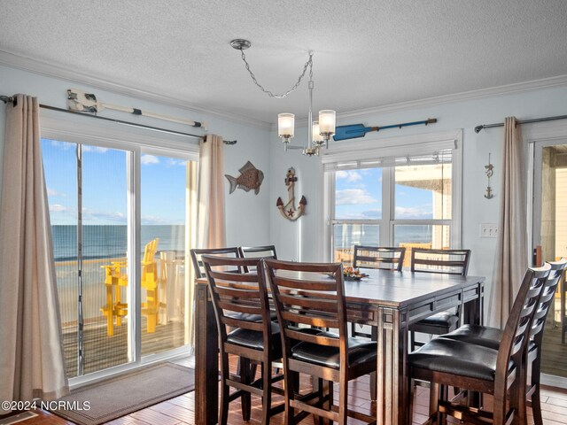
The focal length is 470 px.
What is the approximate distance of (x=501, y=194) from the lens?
3.97m

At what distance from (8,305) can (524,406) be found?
10.6 feet

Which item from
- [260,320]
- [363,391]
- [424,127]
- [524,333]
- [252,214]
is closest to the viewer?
[524,333]

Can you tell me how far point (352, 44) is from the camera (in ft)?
10.1

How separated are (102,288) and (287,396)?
2.21 meters

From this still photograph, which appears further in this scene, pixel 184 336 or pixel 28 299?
pixel 184 336

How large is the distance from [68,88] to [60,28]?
94 cm

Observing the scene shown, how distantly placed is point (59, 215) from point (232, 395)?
1973 mm

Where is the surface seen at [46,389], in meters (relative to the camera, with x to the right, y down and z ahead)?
(-1.68, 1.25, 3.33)

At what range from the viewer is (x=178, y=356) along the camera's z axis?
456 centimetres

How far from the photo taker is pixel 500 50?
317cm

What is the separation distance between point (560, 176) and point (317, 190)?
2380 millimetres

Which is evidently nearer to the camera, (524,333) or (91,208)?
(524,333)

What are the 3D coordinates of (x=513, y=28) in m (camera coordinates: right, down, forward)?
(1.37, -1.10, 2.80)

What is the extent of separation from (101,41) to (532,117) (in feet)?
11.2

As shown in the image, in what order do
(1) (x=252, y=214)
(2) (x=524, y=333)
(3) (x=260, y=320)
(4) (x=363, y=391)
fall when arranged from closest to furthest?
(2) (x=524, y=333)
(3) (x=260, y=320)
(4) (x=363, y=391)
(1) (x=252, y=214)

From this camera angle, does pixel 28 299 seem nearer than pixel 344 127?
Yes

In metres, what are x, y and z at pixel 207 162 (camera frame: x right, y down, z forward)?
(-0.76, -0.50, 4.73)

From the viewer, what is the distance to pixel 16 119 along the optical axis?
10.7ft

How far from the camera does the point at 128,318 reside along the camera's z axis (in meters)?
4.19

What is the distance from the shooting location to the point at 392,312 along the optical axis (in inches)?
87.0

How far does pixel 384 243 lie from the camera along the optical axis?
4867 millimetres

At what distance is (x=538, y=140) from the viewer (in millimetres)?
3924
